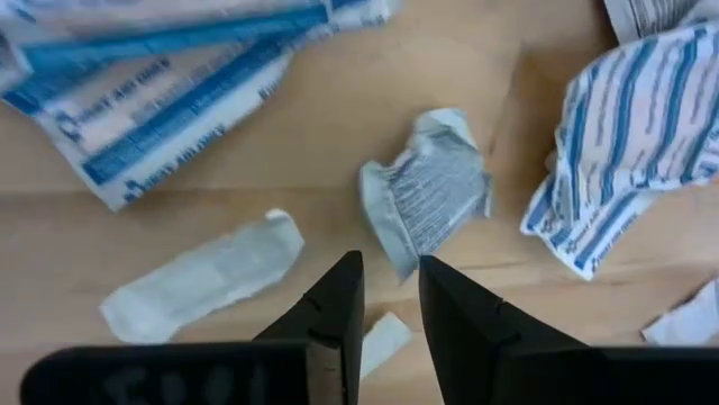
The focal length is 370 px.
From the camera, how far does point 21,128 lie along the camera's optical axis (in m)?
0.078

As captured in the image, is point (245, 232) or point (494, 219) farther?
point (494, 219)

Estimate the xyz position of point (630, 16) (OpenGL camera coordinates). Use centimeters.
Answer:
(7.9, 5.6, -10.6)

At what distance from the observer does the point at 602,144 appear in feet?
0.380

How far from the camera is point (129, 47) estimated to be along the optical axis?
0.073m

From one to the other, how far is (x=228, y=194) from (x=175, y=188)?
0.042 feet

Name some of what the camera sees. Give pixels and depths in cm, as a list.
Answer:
- worktop (336,146): 10.1 cm
- small crumpled grey packet (428,194): 11.1 cm

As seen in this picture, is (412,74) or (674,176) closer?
(412,74)

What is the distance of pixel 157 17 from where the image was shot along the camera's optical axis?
0.072m

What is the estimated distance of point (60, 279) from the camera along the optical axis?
0.312 feet

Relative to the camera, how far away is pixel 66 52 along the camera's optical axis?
70 mm

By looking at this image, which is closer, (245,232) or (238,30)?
(238,30)

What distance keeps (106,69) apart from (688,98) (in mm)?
163

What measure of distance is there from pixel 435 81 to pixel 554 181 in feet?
0.175

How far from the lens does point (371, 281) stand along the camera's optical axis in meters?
0.127

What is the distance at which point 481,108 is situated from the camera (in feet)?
0.356

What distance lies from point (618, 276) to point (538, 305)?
0.147 ft

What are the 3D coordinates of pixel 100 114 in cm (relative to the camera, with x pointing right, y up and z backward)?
(-5.7, 2.0, -7.8)
